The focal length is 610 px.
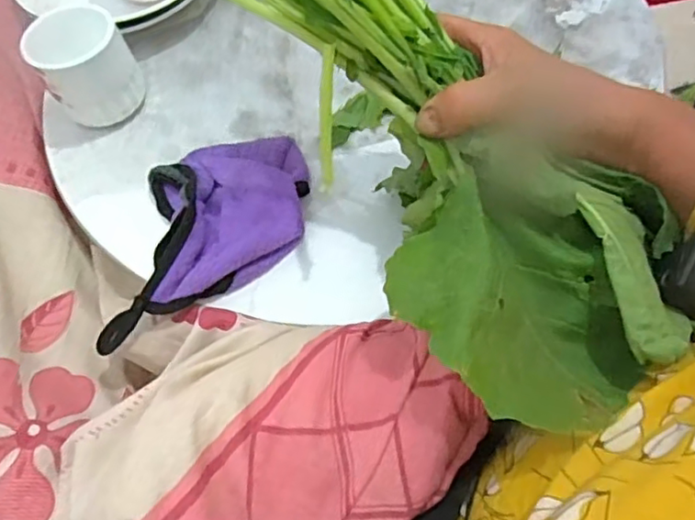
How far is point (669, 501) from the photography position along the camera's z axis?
0.20m

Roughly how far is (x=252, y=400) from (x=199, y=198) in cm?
15.0

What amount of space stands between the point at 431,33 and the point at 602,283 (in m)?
0.16

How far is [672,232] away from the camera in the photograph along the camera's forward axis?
324 mm

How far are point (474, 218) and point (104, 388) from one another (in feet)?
0.91

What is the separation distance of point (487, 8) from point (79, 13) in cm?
32.1

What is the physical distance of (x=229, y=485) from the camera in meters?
0.32

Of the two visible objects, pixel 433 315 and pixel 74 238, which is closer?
pixel 433 315

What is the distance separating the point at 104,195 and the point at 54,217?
0.05 m

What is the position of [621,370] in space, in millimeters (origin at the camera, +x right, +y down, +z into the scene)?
(144, 58, 318)

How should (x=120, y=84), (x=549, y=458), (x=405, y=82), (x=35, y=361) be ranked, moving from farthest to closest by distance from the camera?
(x=120, y=84), (x=35, y=361), (x=405, y=82), (x=549, y=458)

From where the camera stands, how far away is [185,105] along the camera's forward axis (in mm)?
484

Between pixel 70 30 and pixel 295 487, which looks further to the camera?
pixel 70 30

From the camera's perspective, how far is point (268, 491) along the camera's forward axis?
32.2 cm

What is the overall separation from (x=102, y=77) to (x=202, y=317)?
0.20m

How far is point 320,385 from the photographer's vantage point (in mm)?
339

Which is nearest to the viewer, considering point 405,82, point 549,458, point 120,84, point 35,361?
point 549,458

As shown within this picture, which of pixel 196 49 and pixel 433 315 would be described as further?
pixel 196 49

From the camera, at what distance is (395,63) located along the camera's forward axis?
0.32m

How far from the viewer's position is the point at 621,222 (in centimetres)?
32.3

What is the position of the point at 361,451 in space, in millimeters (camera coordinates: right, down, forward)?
(7, 99, 318)

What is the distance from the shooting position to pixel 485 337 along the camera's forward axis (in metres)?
0.29

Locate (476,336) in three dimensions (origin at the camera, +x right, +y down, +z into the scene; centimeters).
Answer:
(6.1, 3.6, 28.6)
